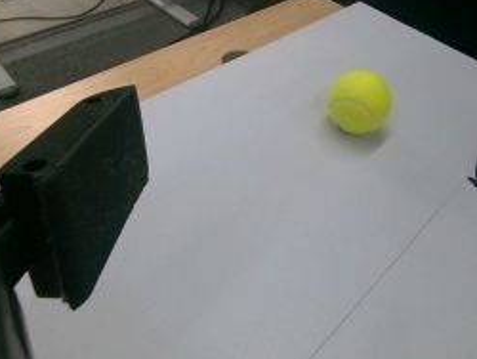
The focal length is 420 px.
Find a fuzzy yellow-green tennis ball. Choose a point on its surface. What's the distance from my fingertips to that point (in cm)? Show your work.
Where the fingertips would meet: at (304, 127), depth ~ 10.8 cm
Fuzzy yellow-green tennis ball: at (361, 98), depth ~ 40.6 cm
Forward = object depth - fingertip depth = 40.6 - 10.8 = 29.8 cm
Right of the fingertips ~ 6.9 cm
Down from the fingertips ~ -4.1 cm
Straight-line distance = sqrt(forward**2 + right**2 + down**2) = sqrt(29.8**2 + 6.9**2 + (-4.1)**2) = 30.9 cm
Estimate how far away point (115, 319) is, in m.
0.282
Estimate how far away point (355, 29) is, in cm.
62.0
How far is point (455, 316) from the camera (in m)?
0.314
